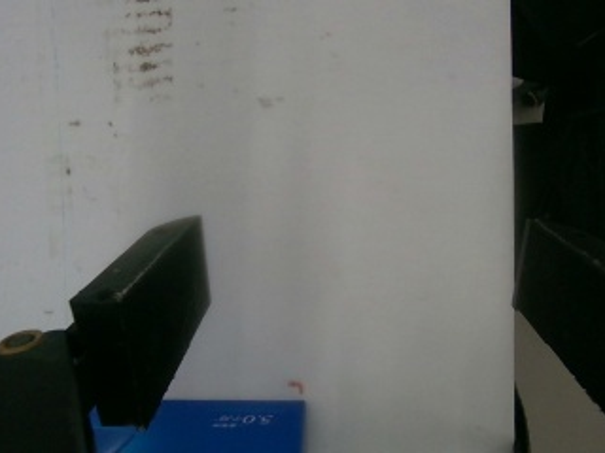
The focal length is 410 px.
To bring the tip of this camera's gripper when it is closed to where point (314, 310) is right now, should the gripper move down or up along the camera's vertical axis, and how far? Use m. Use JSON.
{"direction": "down", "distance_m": 0.048}

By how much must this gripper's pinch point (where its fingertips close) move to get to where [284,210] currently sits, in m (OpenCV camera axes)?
(-0.027, -0.017, 0.155)

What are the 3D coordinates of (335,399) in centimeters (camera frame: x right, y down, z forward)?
(2.2, 11.3, 26.7)

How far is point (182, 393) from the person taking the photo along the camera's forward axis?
271mm

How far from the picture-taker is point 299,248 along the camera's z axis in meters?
0.267

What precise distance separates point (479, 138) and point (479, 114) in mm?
16

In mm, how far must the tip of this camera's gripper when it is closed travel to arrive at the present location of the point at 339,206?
155

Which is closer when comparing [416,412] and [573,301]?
[573,301]

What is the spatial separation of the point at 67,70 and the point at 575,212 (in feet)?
1.366

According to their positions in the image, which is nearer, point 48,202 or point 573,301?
point 573,301

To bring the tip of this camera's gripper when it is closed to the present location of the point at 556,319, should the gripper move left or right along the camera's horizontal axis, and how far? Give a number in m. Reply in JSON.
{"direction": "right", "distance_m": 0.039}

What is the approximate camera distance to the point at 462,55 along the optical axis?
261mm

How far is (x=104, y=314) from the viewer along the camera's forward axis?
6.7cm

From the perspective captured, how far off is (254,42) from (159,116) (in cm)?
7.8

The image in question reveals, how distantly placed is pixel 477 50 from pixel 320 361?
228mm

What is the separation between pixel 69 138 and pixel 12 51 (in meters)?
0.068

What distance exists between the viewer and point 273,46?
266 mm

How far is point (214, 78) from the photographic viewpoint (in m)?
0.268

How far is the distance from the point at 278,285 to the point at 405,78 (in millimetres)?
158

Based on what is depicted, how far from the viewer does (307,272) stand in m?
0.267

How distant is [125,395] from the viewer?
0.072 meters

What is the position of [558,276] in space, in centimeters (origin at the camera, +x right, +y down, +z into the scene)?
(5.4, 1.0, 8.3)

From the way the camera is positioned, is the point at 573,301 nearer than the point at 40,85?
Yes

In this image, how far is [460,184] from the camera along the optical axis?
26.2 cm

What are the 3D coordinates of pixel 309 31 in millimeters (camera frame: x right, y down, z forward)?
(5, -128, 265)
